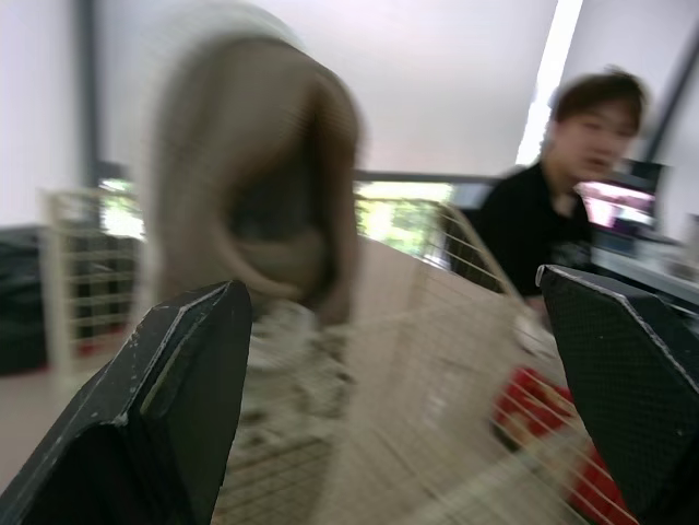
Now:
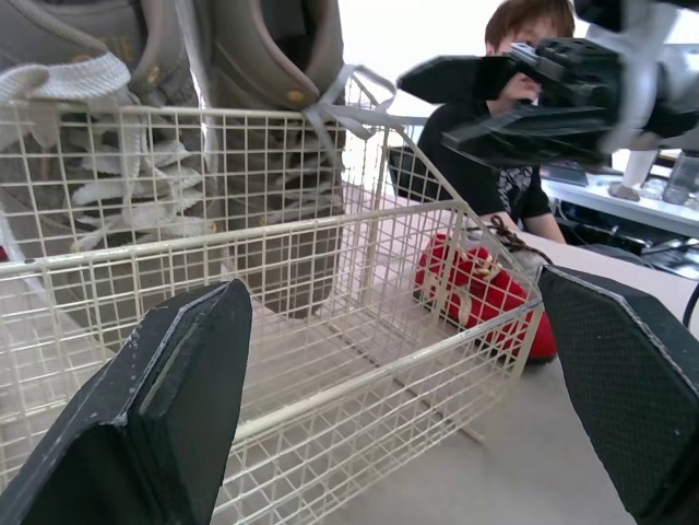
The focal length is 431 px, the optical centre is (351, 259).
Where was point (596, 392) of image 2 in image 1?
on the gripper
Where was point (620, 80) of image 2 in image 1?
out of view
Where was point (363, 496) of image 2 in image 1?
out of view
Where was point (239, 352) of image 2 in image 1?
on the gripper
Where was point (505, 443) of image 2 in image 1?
out of view
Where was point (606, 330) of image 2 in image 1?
on the gripper
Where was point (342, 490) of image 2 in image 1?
out of view
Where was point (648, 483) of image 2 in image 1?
on the gripper
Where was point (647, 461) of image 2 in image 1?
on the gripper
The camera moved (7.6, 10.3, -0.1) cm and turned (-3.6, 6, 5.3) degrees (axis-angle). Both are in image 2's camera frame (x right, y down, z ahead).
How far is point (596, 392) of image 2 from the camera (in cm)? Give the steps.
Match in image 1: it moves with the camera, so can't triangulate
Depth by eye ~ 7.6 cm
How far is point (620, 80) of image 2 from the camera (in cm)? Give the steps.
Match in image 1: out of view, so can't triangulate
Depth by eye ~ 21.4 cm
